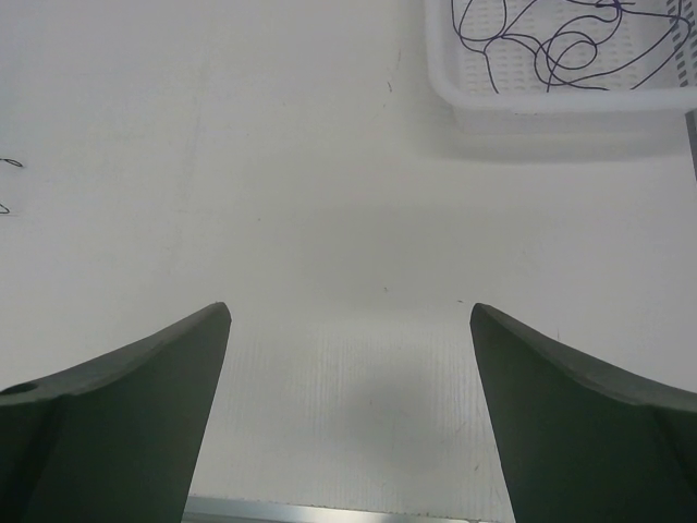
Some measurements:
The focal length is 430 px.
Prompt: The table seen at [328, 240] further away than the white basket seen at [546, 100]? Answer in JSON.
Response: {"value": true}

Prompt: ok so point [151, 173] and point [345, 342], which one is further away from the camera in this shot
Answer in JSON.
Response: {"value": "point [151, 173]"}

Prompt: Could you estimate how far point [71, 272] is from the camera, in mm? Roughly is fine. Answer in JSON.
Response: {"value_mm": 442}

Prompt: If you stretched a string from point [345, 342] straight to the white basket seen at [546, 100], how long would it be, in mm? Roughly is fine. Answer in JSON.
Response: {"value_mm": 264}

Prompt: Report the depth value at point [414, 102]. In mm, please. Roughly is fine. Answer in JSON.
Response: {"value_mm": 460}

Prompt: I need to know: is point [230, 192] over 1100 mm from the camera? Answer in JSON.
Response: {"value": false}

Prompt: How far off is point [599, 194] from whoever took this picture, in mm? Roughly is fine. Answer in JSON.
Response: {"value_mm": 415}

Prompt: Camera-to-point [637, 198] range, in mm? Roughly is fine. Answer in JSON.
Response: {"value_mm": 411}

